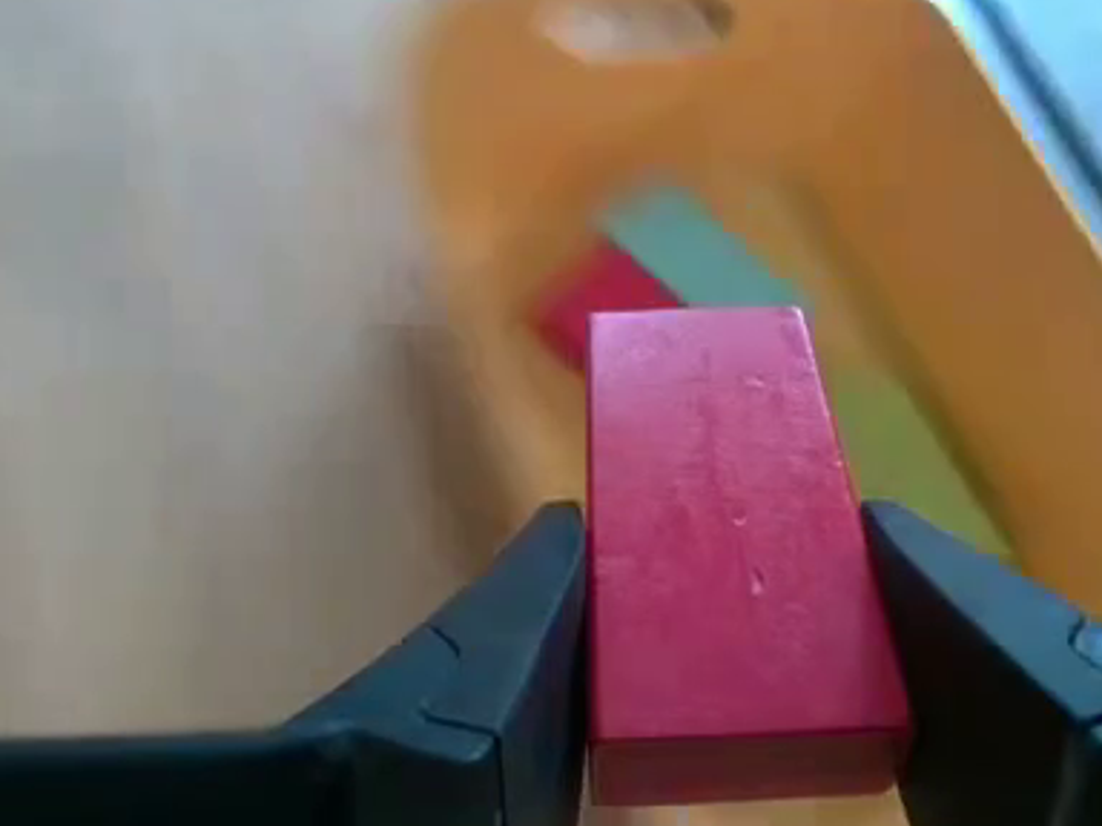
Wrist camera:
Reading the picture upward from its lower edge, which comes last, the yellow-green block at (902,466) or the green block at (667,228)?
Answer: the green block
Dragging the red bar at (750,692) to the left in the image: away from the centre or toward the centre?
Answer: toward the centre
If the arm picks up objects in order from the right of the image to the left, which does it grab first, the yellow-green block at (902,466) or the green block at (667,228)?
Answer: the yellow-green block
Relative to the yellow-green block at (902,466), is steering to the left a move toward or away from it?
Answer: away from
After a quarter turn to the right, which edge would the red bar be closer to, the top or bottom?
Answer: bottom
